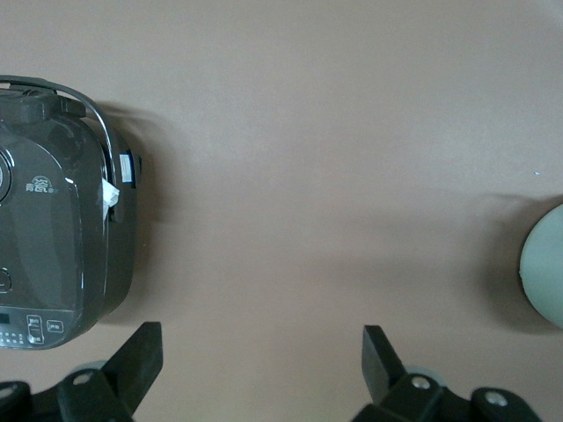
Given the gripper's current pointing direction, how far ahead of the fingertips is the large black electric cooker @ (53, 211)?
Roughly 28.3 cm.
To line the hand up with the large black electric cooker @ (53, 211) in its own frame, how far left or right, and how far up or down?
29.3 cm to the left, 4.2 cm up.
